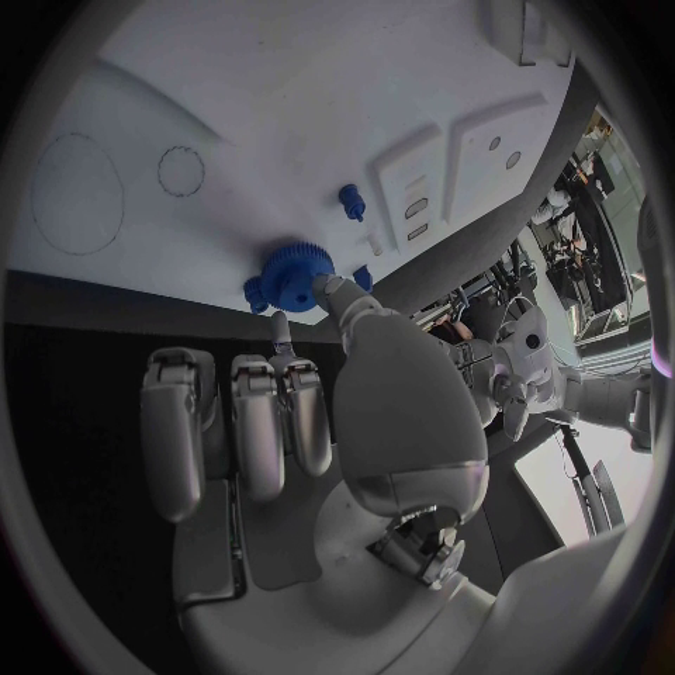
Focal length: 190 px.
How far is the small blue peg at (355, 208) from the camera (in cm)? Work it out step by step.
Real size ≈ 2.3 cm
Edges: (344, 186), (361, 221)
Size in pixels = sqrt((361 - 344)^2 + (221 - 186)^2) = 39 px
Depth = focal length * real size / size in pixels = 190 * 2.3 / 39 = 11.2 cm
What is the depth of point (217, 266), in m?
0.12
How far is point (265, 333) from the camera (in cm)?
26.4
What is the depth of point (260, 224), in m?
0.11
